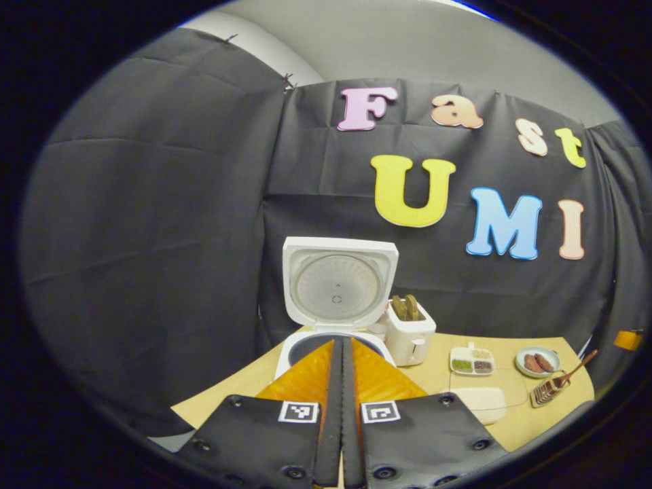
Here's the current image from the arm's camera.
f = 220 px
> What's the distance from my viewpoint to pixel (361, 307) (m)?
0.517 m
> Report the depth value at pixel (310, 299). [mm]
511 mm
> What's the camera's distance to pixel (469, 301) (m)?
0.759 m
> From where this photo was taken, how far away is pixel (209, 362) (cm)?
75.7 cm
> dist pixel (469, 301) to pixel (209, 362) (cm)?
121.6 cm
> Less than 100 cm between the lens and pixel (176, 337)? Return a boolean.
True
